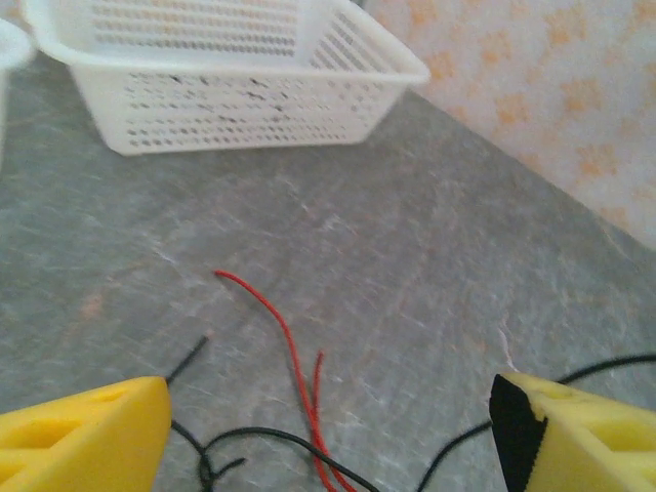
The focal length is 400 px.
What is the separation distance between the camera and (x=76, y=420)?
0.234 feet

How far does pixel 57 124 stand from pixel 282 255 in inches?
9.61

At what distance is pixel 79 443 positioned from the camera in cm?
6.4

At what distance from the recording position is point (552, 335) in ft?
1.159

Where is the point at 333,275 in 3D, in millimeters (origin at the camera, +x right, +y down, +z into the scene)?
(9, 23, 332)

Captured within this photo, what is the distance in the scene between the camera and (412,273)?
1.180 ft

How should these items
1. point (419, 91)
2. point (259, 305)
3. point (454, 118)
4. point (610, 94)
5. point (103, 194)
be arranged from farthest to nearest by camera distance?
point (419, 91), point (454, 118), point (610, 94), point (103, 194), point (259, 305)

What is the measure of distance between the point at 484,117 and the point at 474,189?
0.743 ft

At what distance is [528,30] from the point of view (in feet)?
1.850

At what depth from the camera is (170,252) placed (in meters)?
0.303

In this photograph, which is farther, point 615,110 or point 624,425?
point 615,110

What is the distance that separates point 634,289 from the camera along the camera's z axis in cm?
43.6

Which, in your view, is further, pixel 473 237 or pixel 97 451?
pixel 473 237

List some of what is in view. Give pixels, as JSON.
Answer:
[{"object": "black cable", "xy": [271, 431]}, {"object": "red cable", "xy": [291, 343]}]

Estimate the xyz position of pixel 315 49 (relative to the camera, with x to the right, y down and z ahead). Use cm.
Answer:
(-1.1, -27.3, 55.6)

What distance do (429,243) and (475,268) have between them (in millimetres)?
49

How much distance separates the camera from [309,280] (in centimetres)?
32.2

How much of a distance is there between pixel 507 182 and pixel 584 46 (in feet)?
0.685
